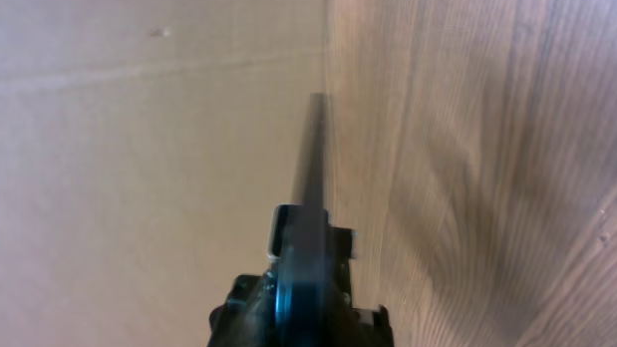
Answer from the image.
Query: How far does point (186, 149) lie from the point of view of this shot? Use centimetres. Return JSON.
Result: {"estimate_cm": 44.4}
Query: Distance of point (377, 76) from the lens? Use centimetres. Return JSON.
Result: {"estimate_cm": 41.7}
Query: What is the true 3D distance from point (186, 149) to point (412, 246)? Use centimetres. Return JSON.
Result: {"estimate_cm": 34.5}
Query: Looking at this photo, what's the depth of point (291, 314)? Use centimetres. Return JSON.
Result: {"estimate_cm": 6.8}
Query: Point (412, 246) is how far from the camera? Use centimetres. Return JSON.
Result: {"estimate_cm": 46.3}
